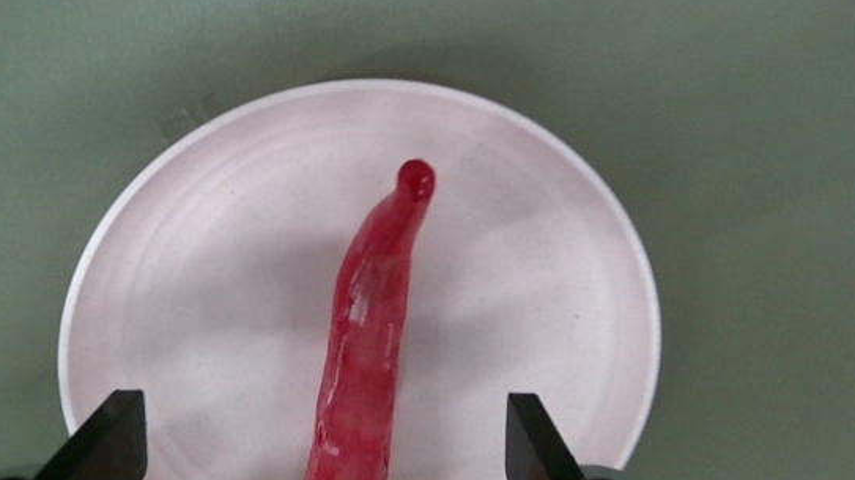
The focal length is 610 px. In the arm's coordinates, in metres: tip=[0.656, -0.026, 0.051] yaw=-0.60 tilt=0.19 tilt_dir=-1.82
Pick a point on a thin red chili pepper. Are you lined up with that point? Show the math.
Thin red chili pepper: pixel (350, 455)
Where the gripper would land: (327, 329)
Error right in the picture ≈ 0.006 m
Error up in the picture ≈ -0.043 m
Picture right, in the arm's axes = (cos(yaw), sin(yaw)) = (cos(-0.60), sin(-0.60)) = (0.825, -0.565)
Picture up, in the arm's axes = (-sin(yaw), cos(yaw)) = (0.565, 0.825)
Move = error right · picture right + error up · picture up = 0.006 · (0.825, -0.565) + (-0.043) · (0.565, 0.825) = (-0.019, -0.039) m
Target = tip + move = (0.656, -0.026) + (-0.019, -0.039) = (0.637, -0.065) m
Distance to move = √((-0.019)² + (-0.039)²) = 0.043 m
Lined up (within 0.02 m)? 0.043 ≥ 0.02, so no
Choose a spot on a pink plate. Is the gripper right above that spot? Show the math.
Pink plate: pixel (199, 302)
Where the gripper would land: (327, 329)
Error right in the picture ≈ -0.044 m
Error up in the picture ≈ 0.008 m
Picture right, in the arm's axes = (cos(yaw), sin(yaw)) = (cos(-0.60), sin(-0.60)) = (0.825, -0.565)
Picture up, in the arm's axes = (-sin(yaw), cos(yaw)) = (0.565, 0.825)
Move = error right · picture right + error up · picture up = -0.044 · (0.825, -0.565) + 0.008 · (0.565, 0.825) = (-0.032, 0.031) m
Target = tip + move = (0.656, -0.026) + (-0.032, 0.031) = (0.624, 0.005) m
Distance to move = √((-0.032)² + 0.031²) = 0.045 m
Lined up (within 0.02 m)? 0.045 ≥ 0.02, so no
